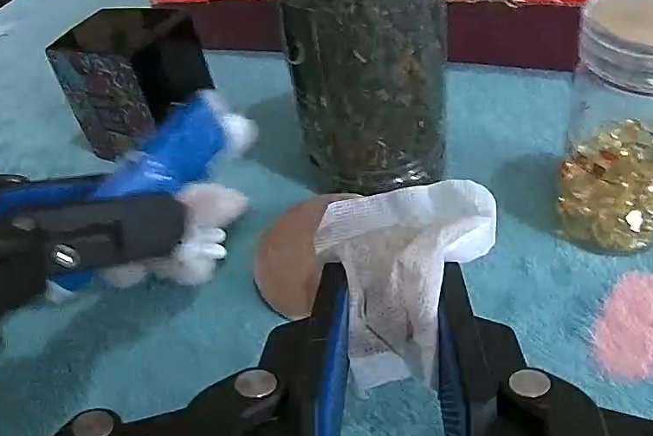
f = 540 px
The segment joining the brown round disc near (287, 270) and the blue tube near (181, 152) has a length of 55 millimeters.
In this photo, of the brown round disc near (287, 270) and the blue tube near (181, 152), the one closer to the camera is the blue tube.
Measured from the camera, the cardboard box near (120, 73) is 197 millimeters away.
